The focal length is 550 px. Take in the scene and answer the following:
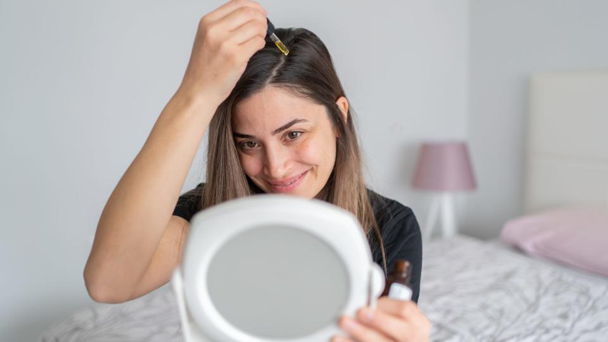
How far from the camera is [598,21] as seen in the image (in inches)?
89.2

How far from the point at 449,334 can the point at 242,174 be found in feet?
2.60

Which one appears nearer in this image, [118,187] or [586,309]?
[118,187]

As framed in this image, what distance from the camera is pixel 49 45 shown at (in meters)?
1.80

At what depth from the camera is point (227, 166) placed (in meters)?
1.08

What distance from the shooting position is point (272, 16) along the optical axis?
7.18 feet

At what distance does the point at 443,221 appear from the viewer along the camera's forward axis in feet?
8.73

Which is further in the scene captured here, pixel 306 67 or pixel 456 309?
pixel 456 309

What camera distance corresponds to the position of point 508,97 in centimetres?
270

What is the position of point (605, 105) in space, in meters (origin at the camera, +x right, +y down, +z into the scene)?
(1.24, -0.27, 2.24)

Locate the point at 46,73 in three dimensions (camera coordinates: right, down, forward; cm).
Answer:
(-85, -32, 180)

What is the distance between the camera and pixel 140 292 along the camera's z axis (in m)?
0.71

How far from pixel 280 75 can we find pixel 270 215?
68 cm

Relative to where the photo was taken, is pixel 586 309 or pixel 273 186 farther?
pixel 586 309

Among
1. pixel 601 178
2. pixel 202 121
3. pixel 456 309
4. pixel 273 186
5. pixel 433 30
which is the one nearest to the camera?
pixel 202 121

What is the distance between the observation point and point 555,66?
2459 millimetres

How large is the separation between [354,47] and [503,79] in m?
0.81

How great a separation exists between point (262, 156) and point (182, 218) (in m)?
0.19

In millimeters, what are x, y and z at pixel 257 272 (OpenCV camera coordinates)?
(-38, 82, 441)

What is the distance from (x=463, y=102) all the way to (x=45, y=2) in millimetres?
2044

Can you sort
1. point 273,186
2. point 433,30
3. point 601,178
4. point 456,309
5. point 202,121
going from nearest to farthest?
point 202,121 < point 273,186 < point 456,309 < point 601,178 < point 433,30

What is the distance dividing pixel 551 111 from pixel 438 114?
0.55m

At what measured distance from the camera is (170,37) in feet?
6.62
